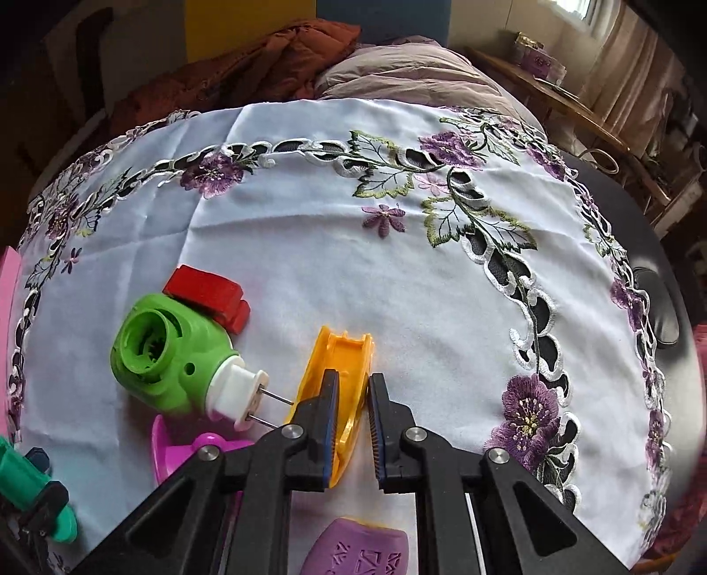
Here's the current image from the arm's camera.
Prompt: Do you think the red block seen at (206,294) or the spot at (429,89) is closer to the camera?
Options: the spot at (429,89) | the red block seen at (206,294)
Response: the red block seen at (206,294)

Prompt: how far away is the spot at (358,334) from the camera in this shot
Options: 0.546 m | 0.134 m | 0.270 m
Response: 0.134 m

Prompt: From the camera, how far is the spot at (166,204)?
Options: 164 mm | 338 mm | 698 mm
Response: 164 mm

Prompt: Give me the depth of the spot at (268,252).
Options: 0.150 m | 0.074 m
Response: 0.150 m

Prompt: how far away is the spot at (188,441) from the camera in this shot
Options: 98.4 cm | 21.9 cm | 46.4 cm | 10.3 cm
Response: 10.3 cm

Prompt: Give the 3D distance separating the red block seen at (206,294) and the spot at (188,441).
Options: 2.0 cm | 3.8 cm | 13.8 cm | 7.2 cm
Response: 7.2 cm

